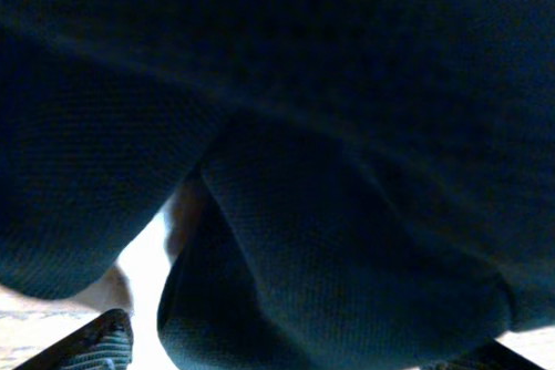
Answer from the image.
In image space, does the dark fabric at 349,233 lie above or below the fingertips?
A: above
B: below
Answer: A: above
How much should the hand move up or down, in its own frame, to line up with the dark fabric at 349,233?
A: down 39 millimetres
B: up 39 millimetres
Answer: B: up 39 millimetres
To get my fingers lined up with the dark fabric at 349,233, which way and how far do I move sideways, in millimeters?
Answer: Right 14 millimetres
